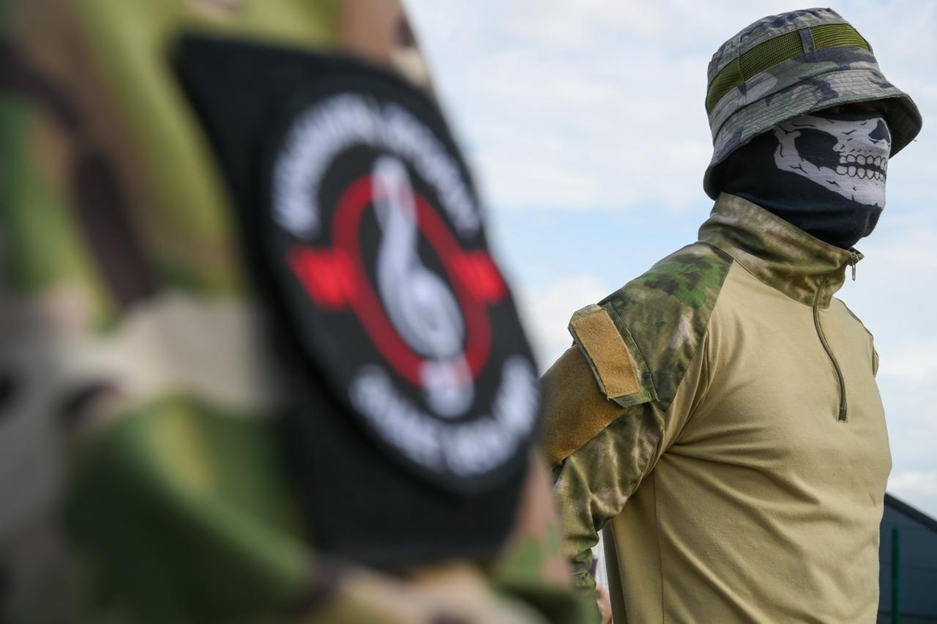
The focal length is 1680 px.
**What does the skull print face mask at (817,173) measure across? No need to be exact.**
21 centimetres.

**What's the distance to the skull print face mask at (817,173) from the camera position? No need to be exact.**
213 centimetres.

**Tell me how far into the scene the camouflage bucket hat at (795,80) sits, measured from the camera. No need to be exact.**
213 centimetres.

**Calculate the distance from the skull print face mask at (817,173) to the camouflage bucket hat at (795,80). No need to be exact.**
12 centimetres.

